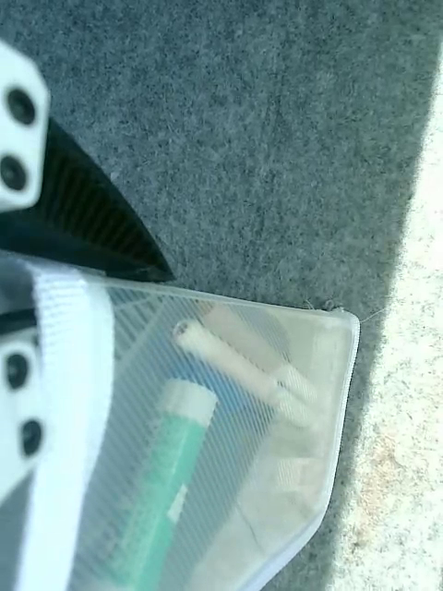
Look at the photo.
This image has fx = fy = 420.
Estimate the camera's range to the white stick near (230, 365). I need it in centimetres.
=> 22.9 cm
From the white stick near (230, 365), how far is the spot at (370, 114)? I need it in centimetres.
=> 17.9 cm
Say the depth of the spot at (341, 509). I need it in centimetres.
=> 25.8 cm
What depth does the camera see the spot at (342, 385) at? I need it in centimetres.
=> 25.3 cm
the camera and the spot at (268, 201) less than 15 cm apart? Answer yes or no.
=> no
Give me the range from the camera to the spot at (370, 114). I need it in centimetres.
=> 26.2 cm
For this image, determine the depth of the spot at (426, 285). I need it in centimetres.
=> 25.7 cm
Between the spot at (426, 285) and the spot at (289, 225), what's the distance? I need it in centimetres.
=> 9.2 cm
